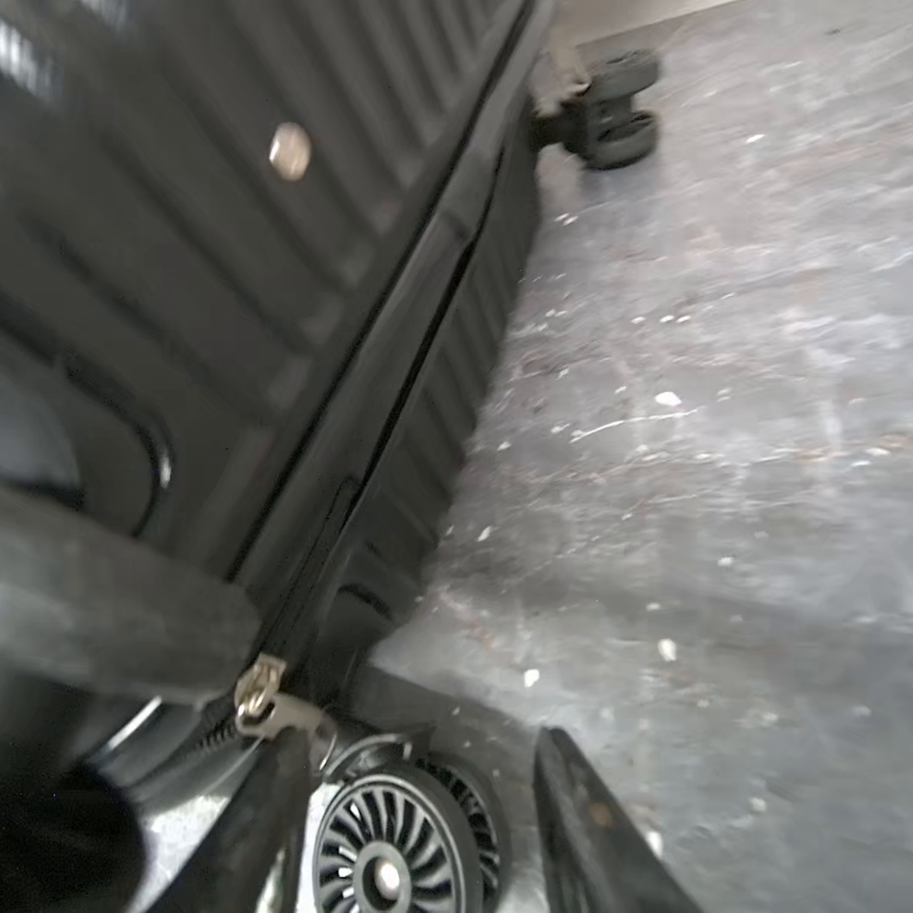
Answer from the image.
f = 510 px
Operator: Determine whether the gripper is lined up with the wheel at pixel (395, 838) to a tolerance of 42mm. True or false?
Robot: false
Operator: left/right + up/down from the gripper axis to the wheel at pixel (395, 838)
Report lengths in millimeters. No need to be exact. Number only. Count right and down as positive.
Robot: (-12, 80)
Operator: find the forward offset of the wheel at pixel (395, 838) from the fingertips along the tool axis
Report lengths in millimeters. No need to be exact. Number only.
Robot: 29
